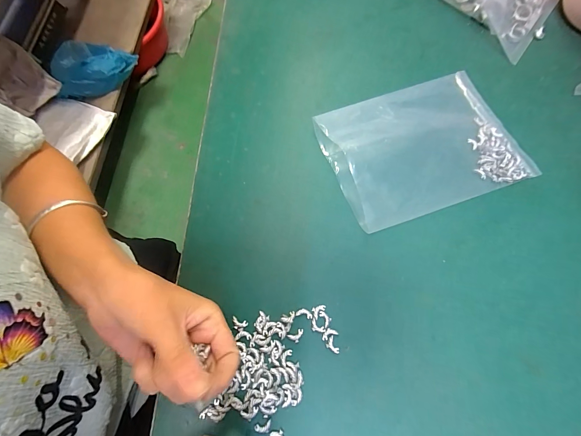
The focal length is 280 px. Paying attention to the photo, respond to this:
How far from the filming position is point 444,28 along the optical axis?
36.1cm

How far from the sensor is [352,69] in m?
0.342

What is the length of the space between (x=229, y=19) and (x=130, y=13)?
1.076 m

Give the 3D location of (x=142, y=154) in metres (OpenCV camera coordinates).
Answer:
(-0.610, -0.262, 1.173)

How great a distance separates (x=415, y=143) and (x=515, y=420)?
25.0 centimetres

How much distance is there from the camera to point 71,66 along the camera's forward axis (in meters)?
0.925

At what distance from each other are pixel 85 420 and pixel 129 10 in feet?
4.636

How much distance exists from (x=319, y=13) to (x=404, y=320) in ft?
1.270

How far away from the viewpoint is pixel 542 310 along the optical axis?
0.829ft

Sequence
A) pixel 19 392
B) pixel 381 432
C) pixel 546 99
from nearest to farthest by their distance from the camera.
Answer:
pixel 19 392, pixel 381 432, pixel 546 99

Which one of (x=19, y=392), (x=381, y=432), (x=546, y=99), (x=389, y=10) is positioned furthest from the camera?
(x=389, y=10)

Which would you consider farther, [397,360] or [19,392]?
[397,360]

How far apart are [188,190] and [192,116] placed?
0.333 m

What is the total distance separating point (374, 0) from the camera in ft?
1.243

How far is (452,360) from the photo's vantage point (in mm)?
241

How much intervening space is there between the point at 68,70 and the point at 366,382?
3.997ft

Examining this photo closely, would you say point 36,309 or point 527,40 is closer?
point 36,309

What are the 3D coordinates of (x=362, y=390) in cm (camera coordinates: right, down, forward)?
(6.0, 14.3, 23.5)

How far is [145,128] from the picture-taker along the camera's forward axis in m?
1.198

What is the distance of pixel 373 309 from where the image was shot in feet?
0.834

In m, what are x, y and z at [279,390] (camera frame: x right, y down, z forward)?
(-0.009, 0.140, 0.231)

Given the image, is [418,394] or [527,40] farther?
[527,40]

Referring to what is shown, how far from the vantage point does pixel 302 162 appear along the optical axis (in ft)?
1.001
